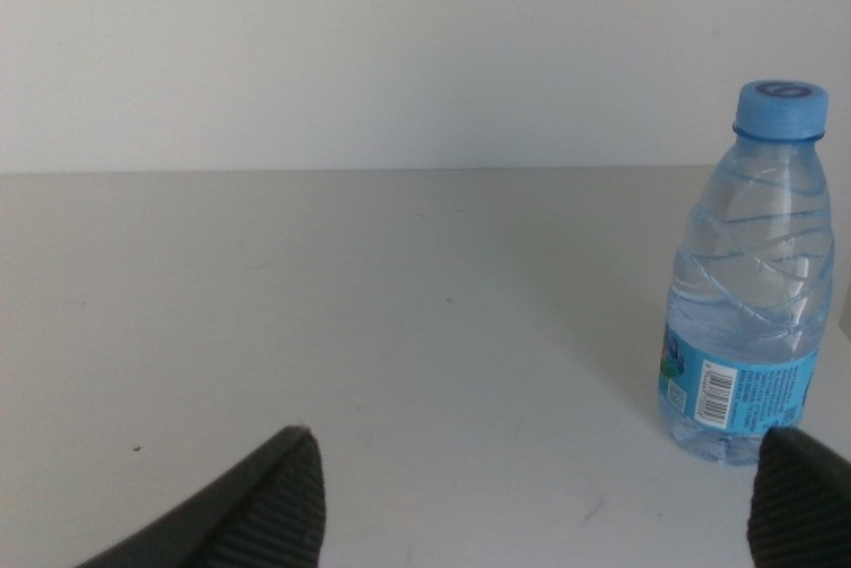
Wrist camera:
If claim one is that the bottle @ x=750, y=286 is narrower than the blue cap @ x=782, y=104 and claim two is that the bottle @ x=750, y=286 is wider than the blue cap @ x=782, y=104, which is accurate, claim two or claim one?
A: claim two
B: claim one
A
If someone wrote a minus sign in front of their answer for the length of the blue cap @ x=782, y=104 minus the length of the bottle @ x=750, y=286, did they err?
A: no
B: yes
A
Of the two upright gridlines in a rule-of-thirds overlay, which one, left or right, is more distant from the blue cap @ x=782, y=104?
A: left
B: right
A
